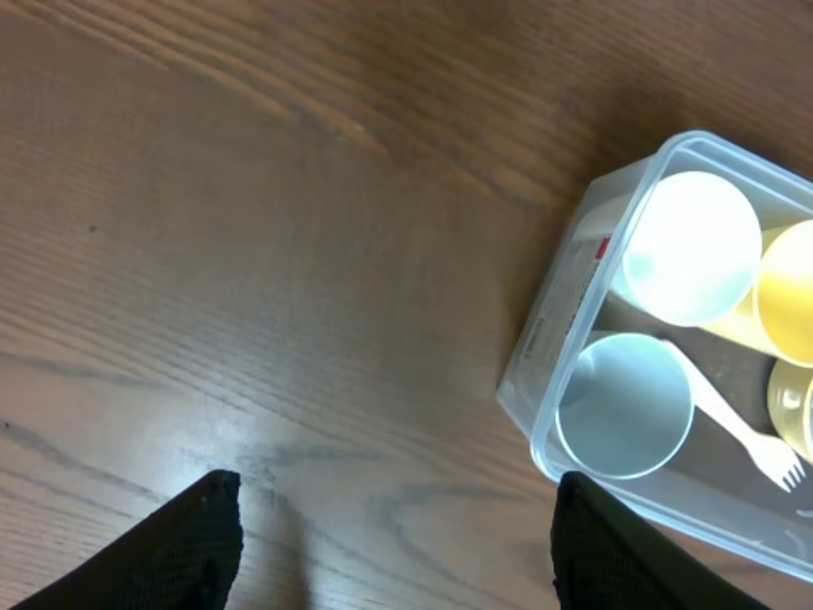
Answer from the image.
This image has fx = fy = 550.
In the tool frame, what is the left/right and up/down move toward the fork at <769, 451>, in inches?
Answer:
Right: 10.6 inches, down: 7.4 inches.
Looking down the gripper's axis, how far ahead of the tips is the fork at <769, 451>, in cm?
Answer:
23.0 centimeters.
